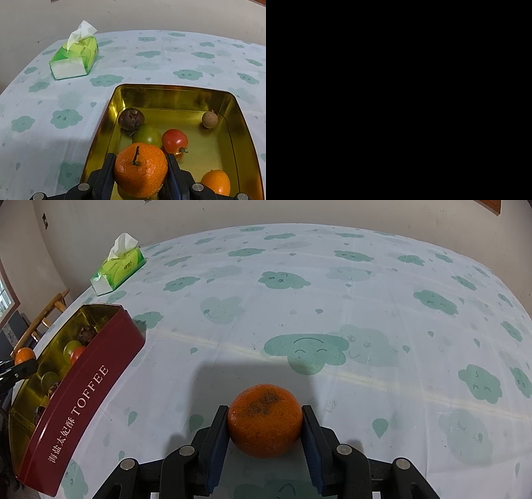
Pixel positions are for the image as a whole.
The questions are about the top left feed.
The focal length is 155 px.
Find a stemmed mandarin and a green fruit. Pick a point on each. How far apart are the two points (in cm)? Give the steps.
Stemmed mandarin: at (140, 170), depth ≈ 8.9 cm
Green fruit: at (147, 135), depth ≈ 18.1 cm
Gap across the image ≈ 1.4 cm
Depth gap = 18.1 - 8.9 = 9.2 cm
Straight-line distance = √(gap across the image² + depth gap²) = √(1.4² + 9.2²) = 9.3 cm
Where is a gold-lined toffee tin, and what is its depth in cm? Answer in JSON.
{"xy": [248, 148], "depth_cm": 14.4}
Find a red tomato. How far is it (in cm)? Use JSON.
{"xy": [175, 141], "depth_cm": 17.9}
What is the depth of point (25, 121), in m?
0.25
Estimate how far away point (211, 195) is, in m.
0.07
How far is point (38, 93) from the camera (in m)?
0.31
